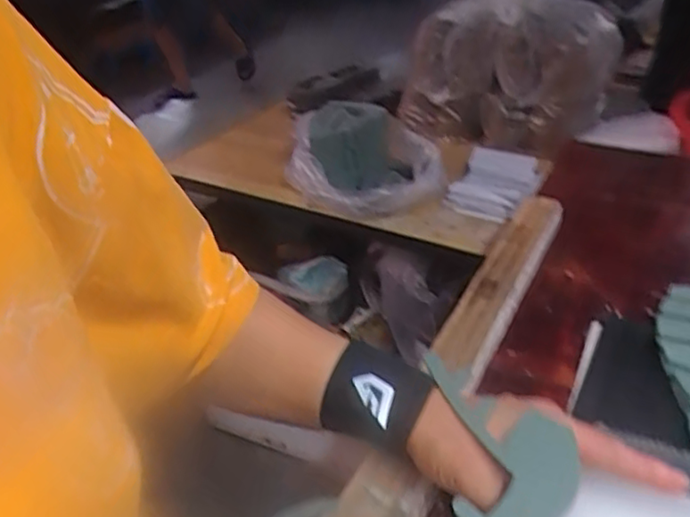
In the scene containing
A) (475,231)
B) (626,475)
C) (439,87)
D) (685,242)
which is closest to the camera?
(626,475)

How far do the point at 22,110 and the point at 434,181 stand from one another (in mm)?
969

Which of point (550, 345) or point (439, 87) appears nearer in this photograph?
point (550, 345)

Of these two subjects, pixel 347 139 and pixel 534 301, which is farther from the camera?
pixel 347 139

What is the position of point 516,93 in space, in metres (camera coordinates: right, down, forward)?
(0.335, -0.323, 1.254)

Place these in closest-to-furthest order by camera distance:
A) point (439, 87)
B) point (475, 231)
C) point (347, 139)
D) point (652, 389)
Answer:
point (652, 389) → point (475, 231) → point (347, 139) → point (439, 87)

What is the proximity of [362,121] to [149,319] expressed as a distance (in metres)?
0.860

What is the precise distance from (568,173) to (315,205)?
0.499 metres

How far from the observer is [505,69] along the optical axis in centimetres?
130.0

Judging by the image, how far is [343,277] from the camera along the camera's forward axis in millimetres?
1448

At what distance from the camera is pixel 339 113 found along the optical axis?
3.811ft

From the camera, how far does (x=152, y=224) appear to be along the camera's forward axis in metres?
0.306

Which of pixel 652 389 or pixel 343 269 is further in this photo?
pixel 343 269

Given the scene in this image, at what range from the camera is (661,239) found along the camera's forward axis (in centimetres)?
66.0

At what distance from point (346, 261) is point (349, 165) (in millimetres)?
306

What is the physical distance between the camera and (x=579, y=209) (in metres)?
0.703

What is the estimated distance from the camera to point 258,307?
1.271 ft

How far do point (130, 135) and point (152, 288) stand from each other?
7.3 cm

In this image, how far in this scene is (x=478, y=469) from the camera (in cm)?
31.2

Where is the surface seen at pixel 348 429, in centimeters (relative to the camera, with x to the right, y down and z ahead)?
(0.2, 9.7, 36.5)

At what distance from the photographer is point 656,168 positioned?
0.760m

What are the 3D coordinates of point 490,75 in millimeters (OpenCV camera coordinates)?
(276, -347, 1217)

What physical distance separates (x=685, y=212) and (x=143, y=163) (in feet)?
1.990
